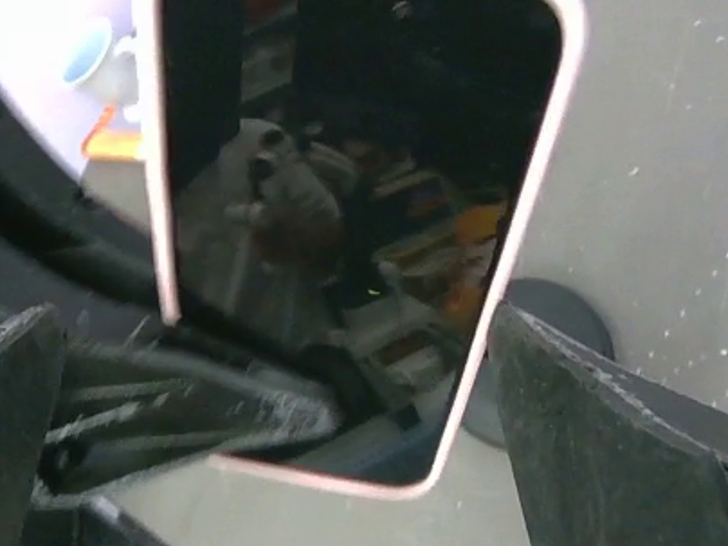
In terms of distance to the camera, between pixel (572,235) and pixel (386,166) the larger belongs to pixel (572,235).
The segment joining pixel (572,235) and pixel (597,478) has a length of 0.402 m.
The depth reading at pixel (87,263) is 0.170 m.
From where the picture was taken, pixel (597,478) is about 0.105 m away.
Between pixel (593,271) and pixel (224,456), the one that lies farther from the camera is pixel (593,271).
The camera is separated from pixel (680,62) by 0.491 m.
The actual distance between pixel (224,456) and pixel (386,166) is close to 0.096 m.
